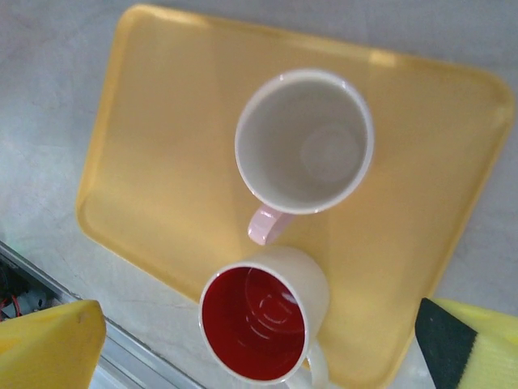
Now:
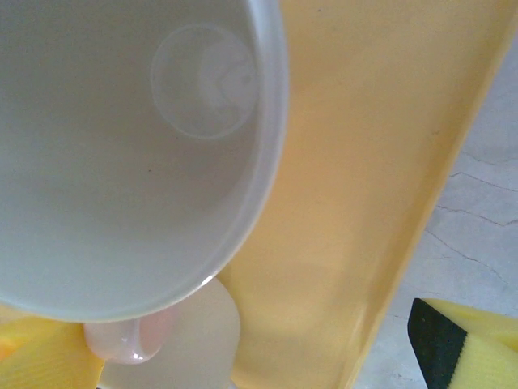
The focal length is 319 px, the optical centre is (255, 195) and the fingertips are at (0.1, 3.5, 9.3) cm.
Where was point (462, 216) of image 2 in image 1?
[483, 251]
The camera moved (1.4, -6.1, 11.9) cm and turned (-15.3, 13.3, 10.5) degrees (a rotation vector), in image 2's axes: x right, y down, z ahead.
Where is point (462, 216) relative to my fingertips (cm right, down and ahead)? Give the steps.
In image 1: (483, 251)
Lens distortion: small
Corrected for the turn = (483, 251) rotated by (15.3, -13.3, -10.5) degrees = (385, 132)
Shift in y = 132 - 216 = -84 px
Pixels from centre = 132 - 195 = -63 px
Depth = (focal length · move down - pixels from centre · move ahead) / shift = (319 · (-6.1) - (-63) · 11.9) / (-84) = (-1945.9 - (-749.7)) / (-84) = -1196.2 / (-84) = 14.2 cm
Right of the camera = (x - centre x) · depth / focal length = (462 - 255) · 14.2 / 319 = 9.2 cm
Down from the camera = (y - centre y) · depth / focal length = (216 - 195) · 14.2 / 319 = 0.9 cm
Offset = (right, down, depth) - fingertips = (9.2, 0.9, 14.2) - (0.1, 3.5, 9.3) = (9.1, -2.6, 4.9) cm
Would the fingertips close on that exact spot? no
